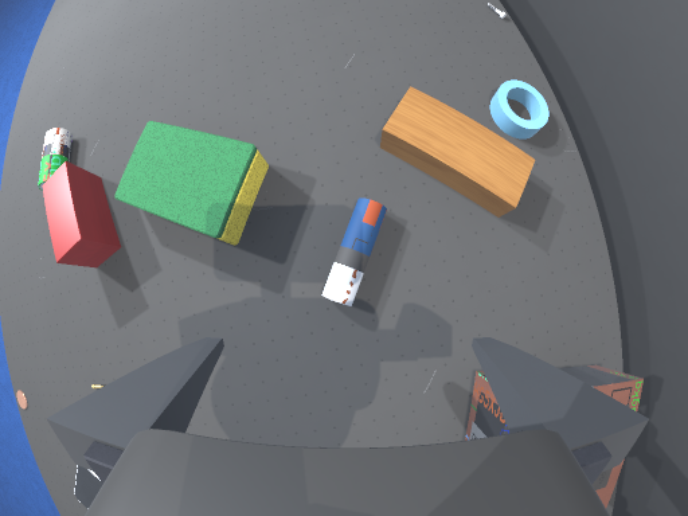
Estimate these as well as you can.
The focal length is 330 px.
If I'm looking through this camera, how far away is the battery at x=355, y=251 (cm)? 20.7
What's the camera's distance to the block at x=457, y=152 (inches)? 7.9
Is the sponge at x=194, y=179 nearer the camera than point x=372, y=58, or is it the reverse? sponge at x=194, y=179
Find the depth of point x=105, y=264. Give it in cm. 23.7
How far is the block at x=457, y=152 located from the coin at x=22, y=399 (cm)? 52.0
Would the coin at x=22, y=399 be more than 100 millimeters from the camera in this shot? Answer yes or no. Yes
